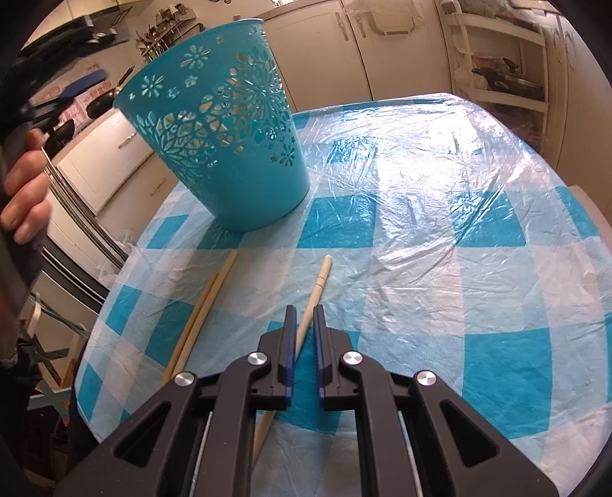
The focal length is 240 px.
> Is the spot at pixel (227, 328) more in the foreground than the checked table at (420, 184)? True or false?
true
> Is the spot at pixel (356, 385) more in the foreground than the basket at (237, 161)? True or false?
true
> Is the spot at pixel (438, 94) more in the foreground than the pale chopstick at (321, 281)? True or false?
false
> Is the spot at pixel (155, 298) more in the foreground than the spot at pixel (342, 450)? True or false?
false
> Is the spot at pixel (327, 84) more in the foreground than the spot at pixel (434, 141)? True or false?
false
> Judging from the image, how far is the pale chopstick at (321, 281) from the checked table at (420, 184), in centimeters? Reply in plain English.
11.5 centimetres or so.
